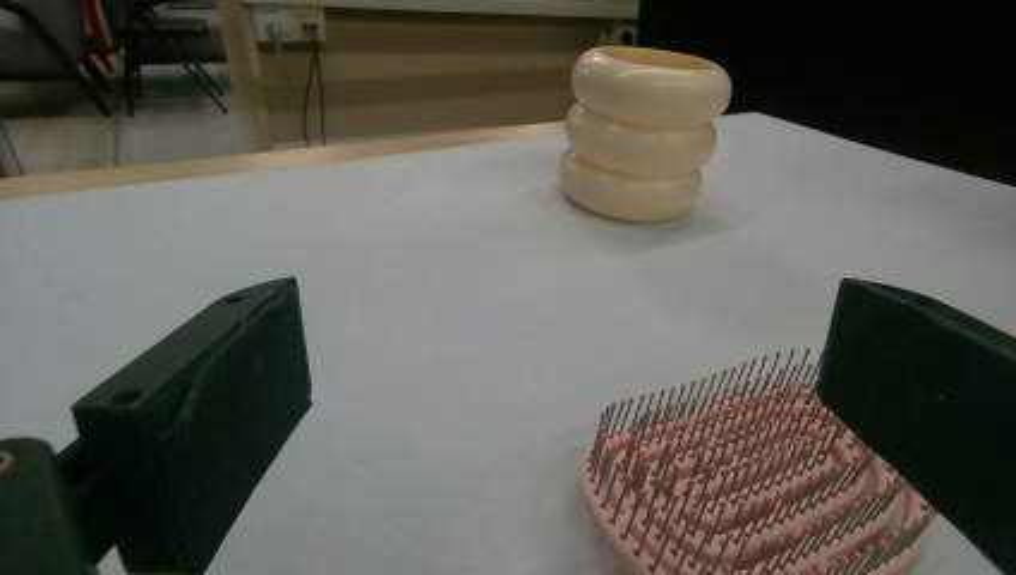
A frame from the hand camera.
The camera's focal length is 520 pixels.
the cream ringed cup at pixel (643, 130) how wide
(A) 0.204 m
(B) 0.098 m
(B) 0.098 m
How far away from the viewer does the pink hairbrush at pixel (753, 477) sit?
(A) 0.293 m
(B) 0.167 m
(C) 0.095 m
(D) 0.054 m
(B) 0.167 m
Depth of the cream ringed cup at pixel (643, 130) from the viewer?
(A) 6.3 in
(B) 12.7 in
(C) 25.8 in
(B) 12.7 in
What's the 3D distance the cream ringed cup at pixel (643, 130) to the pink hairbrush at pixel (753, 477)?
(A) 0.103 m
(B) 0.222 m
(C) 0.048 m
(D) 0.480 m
(B) 0.222 m
